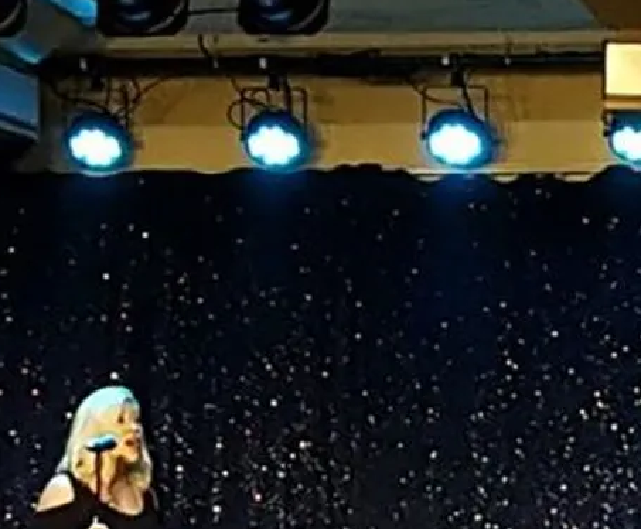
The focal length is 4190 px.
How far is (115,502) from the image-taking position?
12740 mm

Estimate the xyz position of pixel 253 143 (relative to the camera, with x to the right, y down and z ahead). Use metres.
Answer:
(-0.21, -0.37, 12.96)

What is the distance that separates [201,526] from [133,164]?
1.19 meters

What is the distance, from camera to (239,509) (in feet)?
42.9

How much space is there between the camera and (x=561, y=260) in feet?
42.5

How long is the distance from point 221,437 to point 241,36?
4.14ft

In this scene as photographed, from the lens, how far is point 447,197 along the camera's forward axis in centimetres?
1306

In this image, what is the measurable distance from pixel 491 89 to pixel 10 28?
4.58 m

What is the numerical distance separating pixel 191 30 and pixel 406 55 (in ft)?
2.25

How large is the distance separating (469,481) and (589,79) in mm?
1325

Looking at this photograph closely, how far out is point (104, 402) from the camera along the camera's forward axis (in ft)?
41.7

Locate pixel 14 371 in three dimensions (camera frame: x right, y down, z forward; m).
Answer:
(-0.96, 0.34, 13.20)

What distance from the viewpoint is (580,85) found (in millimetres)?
13158

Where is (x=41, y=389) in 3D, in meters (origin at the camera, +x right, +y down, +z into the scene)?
(-0.88, 0.39, 13.20)

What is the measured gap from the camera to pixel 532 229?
1297 centimetres

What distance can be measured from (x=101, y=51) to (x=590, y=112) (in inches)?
61.5

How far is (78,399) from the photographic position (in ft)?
43.3

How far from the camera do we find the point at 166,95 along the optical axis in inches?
529
